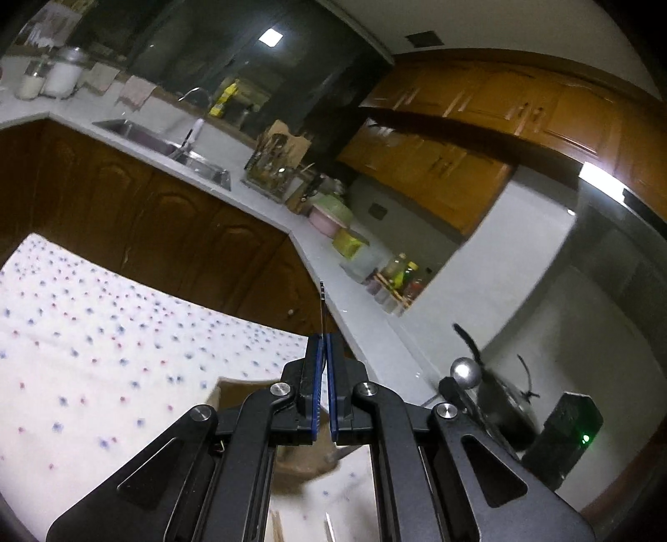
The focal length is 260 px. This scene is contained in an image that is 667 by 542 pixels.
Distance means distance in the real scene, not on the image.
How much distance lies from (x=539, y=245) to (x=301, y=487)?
94.0 cm

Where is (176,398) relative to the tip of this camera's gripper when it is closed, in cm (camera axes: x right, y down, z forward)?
(-20.6, 14.2, 16.2)

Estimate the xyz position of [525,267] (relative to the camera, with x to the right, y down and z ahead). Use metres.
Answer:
(0.680, -0.022, 0.657)

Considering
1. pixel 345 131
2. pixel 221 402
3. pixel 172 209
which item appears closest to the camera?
pixel 221 402

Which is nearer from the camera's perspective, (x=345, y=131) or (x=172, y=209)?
(x=172, y=209)

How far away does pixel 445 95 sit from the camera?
95.5 cm

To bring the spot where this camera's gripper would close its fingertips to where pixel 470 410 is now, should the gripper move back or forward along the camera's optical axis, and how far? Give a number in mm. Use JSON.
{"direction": "forward", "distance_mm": 36}

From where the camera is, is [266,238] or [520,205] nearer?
[520,205]

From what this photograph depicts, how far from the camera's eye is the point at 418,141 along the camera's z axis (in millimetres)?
1170

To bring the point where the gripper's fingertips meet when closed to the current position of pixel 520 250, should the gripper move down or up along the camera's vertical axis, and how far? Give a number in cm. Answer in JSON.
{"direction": "up", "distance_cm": 11.7}

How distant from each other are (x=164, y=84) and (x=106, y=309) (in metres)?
1.62

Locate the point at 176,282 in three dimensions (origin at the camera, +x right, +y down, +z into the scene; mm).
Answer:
(-738, 40, 1172)

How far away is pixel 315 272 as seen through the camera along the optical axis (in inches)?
37.70

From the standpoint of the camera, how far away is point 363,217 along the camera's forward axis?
1.74 m

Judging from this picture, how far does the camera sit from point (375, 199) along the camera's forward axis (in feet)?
5.65

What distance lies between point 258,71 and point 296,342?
5.540 feet

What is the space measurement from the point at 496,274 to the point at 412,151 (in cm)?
79.1

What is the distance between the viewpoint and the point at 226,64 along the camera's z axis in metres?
1.17

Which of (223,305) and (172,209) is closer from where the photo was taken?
(172,209)

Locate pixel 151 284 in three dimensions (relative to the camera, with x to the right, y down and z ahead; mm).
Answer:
(-876, 53, 1118)

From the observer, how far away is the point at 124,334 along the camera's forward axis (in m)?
0.31

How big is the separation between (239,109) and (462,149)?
129.3cm

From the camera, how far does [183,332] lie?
0.40 meters

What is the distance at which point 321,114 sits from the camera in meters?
1.60

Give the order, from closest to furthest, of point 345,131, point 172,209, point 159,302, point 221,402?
point 221,402, point 159,302, point 172,209, point 345,131

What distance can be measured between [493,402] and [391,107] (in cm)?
153.5

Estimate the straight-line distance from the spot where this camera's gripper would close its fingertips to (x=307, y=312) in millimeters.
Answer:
806
